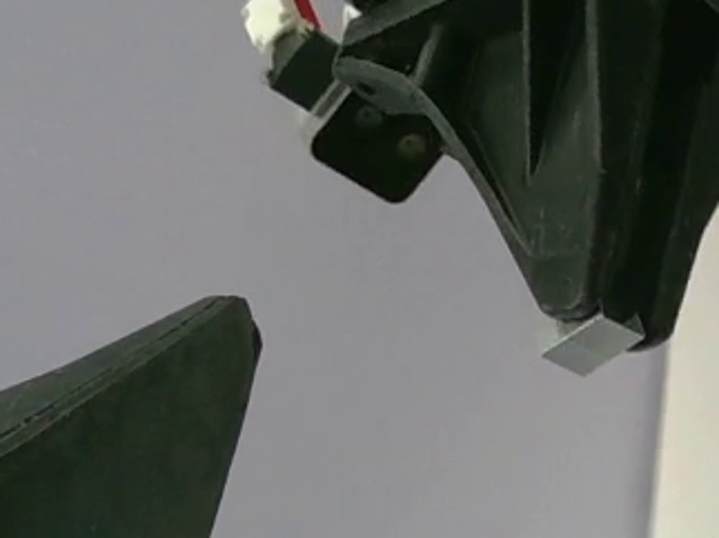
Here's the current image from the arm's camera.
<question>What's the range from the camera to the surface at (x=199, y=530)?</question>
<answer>5 in</answer>
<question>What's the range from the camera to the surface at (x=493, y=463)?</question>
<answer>29 in</answer>
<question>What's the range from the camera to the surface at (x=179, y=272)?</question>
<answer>27 in</answer>
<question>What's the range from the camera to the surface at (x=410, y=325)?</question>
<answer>29 in</answer>
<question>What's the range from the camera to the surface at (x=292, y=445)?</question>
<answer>27 in</answer>
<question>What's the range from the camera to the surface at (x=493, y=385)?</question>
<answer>29 in</answer>
